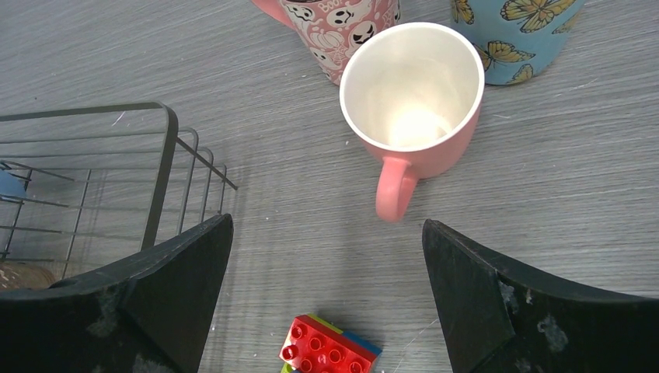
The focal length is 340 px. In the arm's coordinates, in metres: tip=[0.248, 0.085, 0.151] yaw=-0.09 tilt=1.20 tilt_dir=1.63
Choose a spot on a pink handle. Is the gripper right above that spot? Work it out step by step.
Pink handle: at (396, 184)
Going straight down, the gripper lands at: (387, 254)
Gap right in the picture ≈ 0.024 m
Gap up in the picture ≈ 0.031 m
Picture right, in the arm's axes = (cos(yaw), sin(yaw)) = (cos(-0.09), sin(-0.09)) = (0.996, -0.090)
Picture up, in the arm's axes = (-sin(yaw), cos(yaw)) = (0.090, 0.996)
Move = gap right × picture right + gap up × picture up = 0.024 × (0.996, -0.090) + 0.031 × (0.090, 0.996) = (0.027, 0.029) m
Goal = tip + move = (0.248, 0.085) + (0.027, 0.029) = (0.275, 0.114) m
Length of the move = √(0.027² + 0.029²) = 0.040 m
Lined up (within 0.02 m)? 0.040 ≥ 0.02, so no
